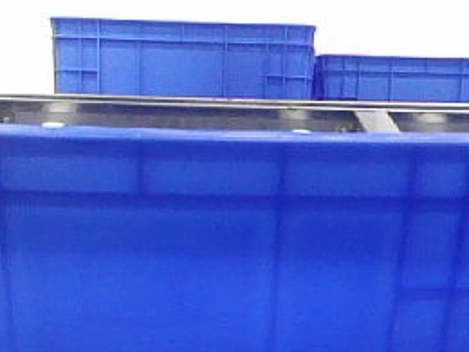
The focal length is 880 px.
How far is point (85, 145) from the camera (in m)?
0.403
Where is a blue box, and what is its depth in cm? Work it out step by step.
Pixel: (125, 58)
Edges: (55, 55), (311, 63)
Apparent size = √((311 − 55)² + (63 − 55)²) = 256 px
Physical size ≈ 32.7 cm
Depth = focal length × physical size / apparent size = 880 × 32.7 / 256 = 112.4 cm
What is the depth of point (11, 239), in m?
0.423
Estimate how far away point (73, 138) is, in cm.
40.2
